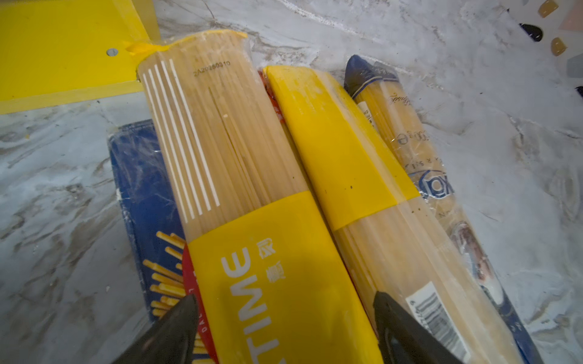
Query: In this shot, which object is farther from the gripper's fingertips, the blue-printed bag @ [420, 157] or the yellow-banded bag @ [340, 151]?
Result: the blue-printed bag
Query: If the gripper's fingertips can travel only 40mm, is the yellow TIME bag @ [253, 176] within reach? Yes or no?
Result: no
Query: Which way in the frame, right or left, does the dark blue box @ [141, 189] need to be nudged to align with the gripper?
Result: right
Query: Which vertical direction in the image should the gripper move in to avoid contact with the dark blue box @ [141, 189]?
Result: down
